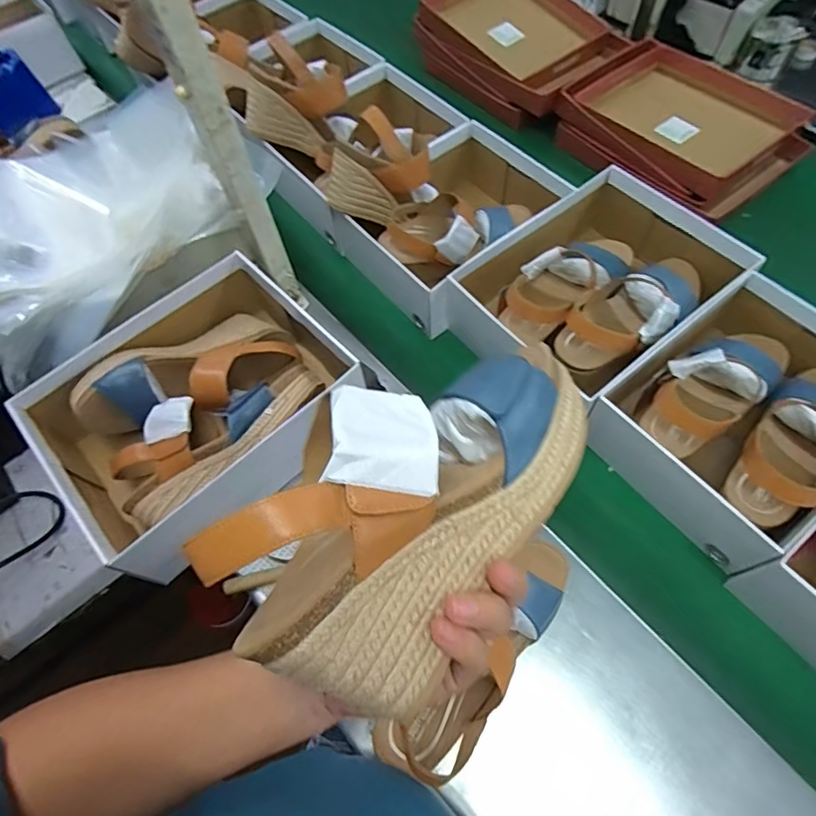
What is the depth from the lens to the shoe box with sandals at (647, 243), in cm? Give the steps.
Edge pixels: (477, 356), (675, 203)
Physical size across the view ≈ 32.8 cm
Size in the image = sqrt((675 - 477)^2 + (356 - 203)^2) = 250 px
Focal length ≈ 500 px
Depth = focal length * physical size / size in the image = 500 * 32.8 / 250 = 65.6 cm
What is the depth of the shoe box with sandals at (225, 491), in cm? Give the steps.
Edge pixels: (70, 519), (339, 341)
Physical size across the view ≈ 36.9 cm
Size in the image = sqrt((339 - 70)^2 + (519 - 341)^2) = 323 px
Depth = focal length * physical size / size in the image = 500 * 36.9 / 323 = 57.1 cm
